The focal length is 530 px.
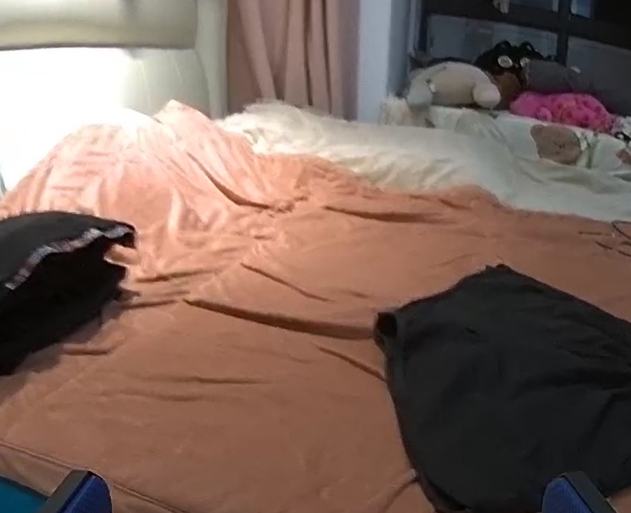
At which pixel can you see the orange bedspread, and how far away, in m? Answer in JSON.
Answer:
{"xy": [250, 360], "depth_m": 0.519}

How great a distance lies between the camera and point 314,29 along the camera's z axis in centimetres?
176.1

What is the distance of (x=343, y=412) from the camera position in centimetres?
44.8

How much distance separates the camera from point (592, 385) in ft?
1.47

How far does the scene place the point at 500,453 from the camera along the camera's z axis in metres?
0.36

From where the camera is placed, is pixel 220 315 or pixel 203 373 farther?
pixel 220 315

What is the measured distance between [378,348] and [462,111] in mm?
1487

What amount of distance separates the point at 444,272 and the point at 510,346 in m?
0.25

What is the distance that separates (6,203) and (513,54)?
2.26m

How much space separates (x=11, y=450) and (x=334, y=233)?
64.3 cm

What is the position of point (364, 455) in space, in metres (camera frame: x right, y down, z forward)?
(0.039, 0.156, 0.391)

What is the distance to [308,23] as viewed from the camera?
69.23 inches

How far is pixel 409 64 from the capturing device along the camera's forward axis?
210.5 centimetres

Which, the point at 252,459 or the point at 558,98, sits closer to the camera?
the point at 252,459

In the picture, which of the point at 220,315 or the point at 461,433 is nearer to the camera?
the point at 461,433

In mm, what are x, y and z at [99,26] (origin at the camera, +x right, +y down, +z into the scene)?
(-584, -643, 1258)

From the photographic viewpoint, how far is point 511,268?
791 millimetres

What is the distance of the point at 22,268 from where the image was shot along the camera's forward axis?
442mm
